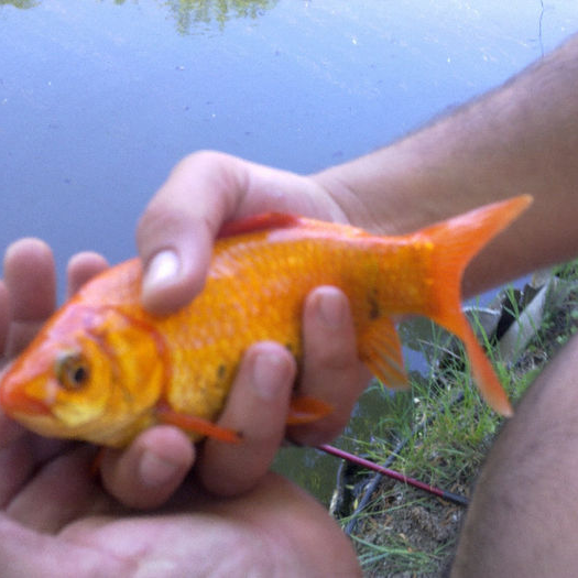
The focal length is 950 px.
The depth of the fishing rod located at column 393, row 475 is 654 millimeters.
